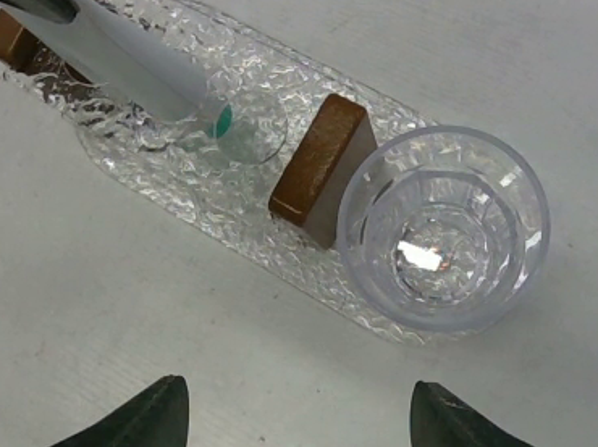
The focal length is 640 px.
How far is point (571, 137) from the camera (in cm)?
33.5
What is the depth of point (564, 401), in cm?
32.7
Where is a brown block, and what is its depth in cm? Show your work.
Location: (338, 139)
Opposite edges: (298, 226), (362, 107)
Apparent size = √((362 − 298)² + (226 − 107)²) = 135 px
True size ≈ 5.8 cm
Depth = focal length × true size ÷ apparent size = 640 × 5.8 ÷ 135 = 27.5 cm
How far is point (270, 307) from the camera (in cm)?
36.0
